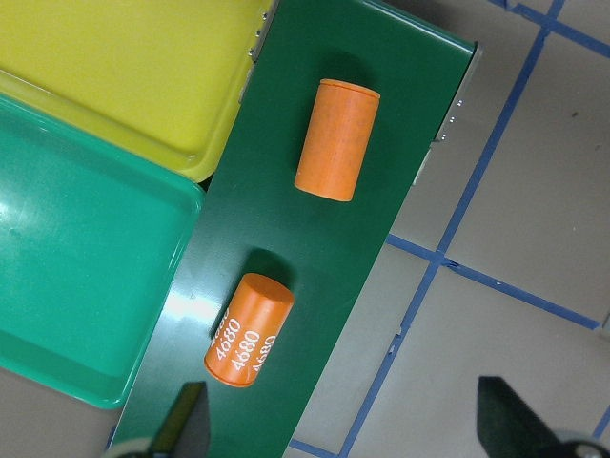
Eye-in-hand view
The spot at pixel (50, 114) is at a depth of 39 cm.
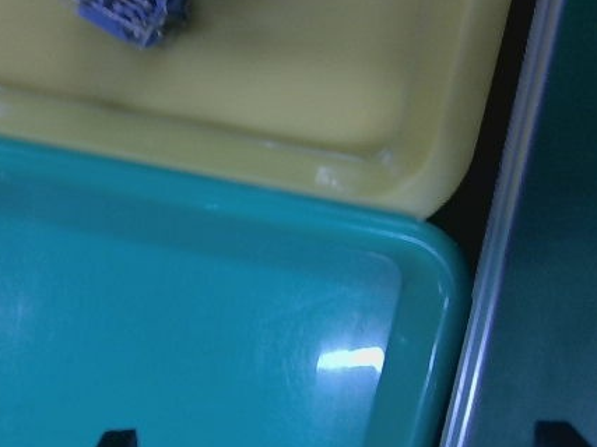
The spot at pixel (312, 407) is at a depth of 26 cm.
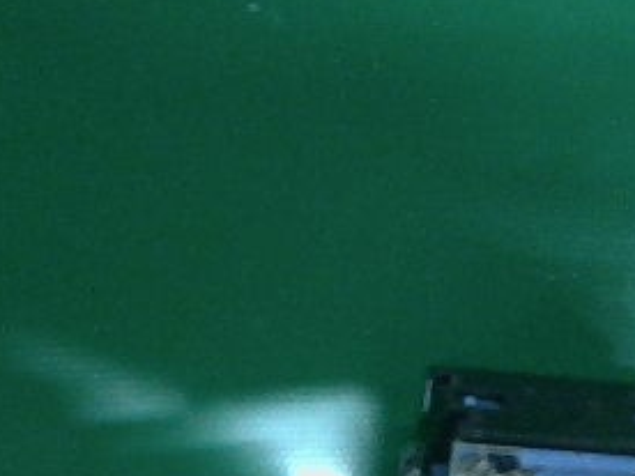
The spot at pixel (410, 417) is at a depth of 14 cm.
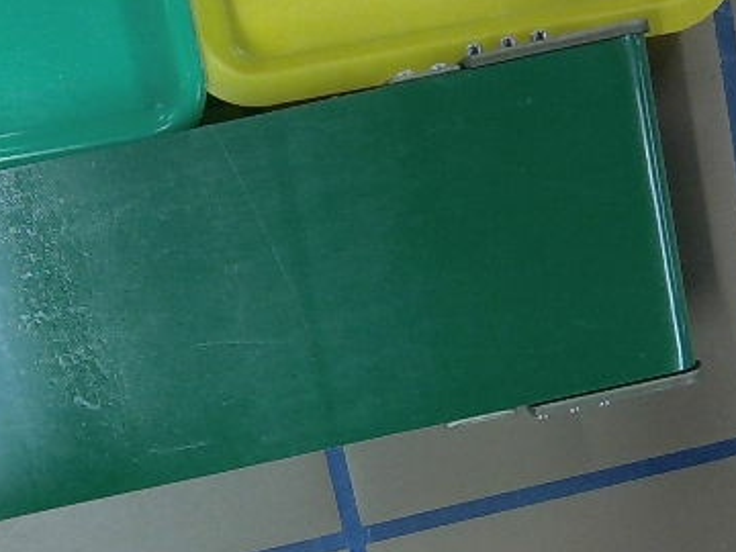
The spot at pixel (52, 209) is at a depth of 41 cm.
